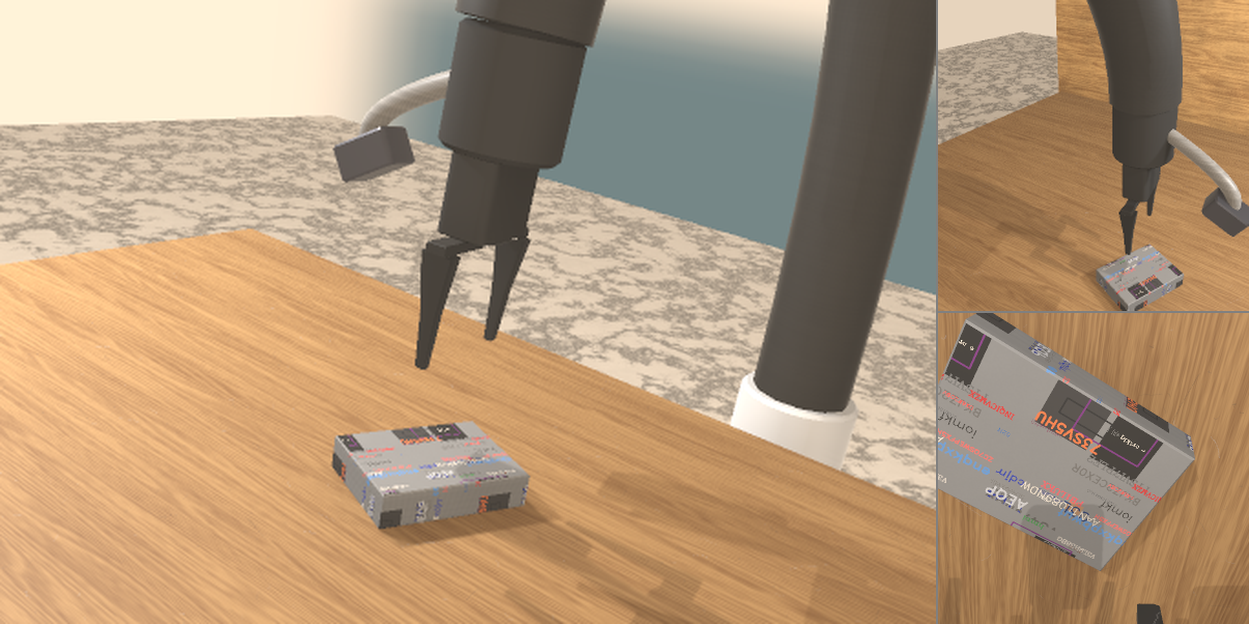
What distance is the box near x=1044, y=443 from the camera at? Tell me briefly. 16.3 centimetres.
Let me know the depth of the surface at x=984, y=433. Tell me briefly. Somewhere near 16.4 centimetres.
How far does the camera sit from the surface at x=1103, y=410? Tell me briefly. Approximately 15.4 centimetres.
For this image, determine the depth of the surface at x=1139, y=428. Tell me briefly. 15.6 centimetres from the camera.
